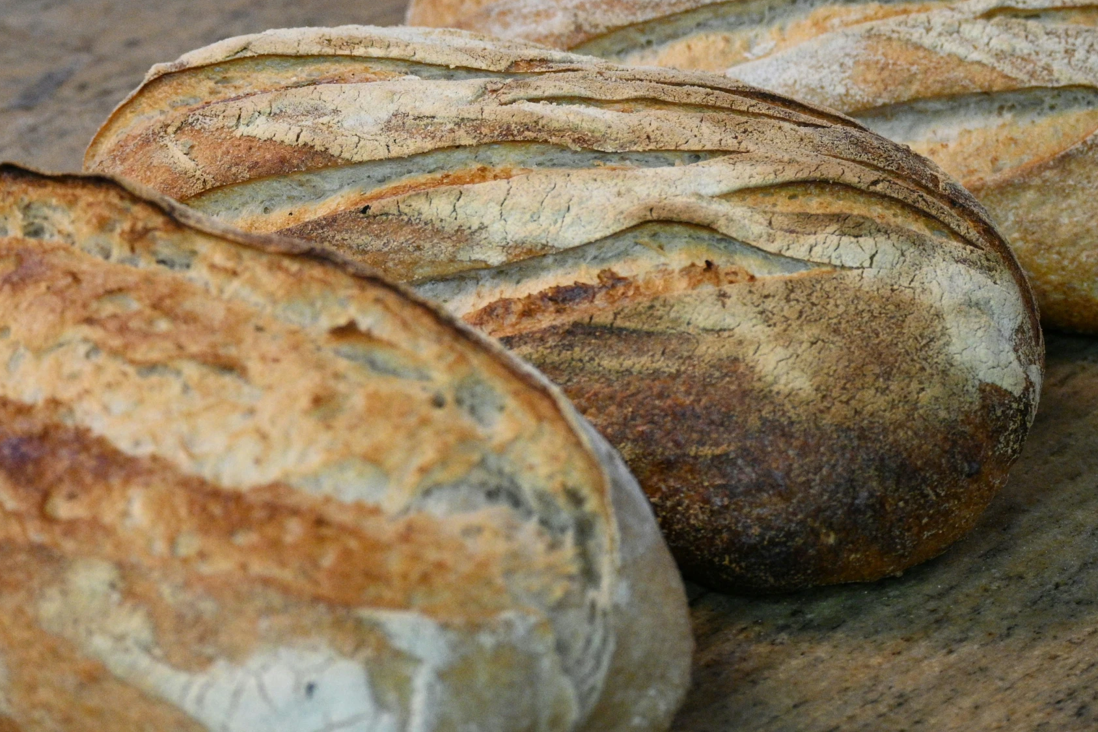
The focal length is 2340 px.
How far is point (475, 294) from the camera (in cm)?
59.7
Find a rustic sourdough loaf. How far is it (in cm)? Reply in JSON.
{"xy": [645, 272], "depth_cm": 59.6}
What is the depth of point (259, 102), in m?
0.629
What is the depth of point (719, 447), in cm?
58.0
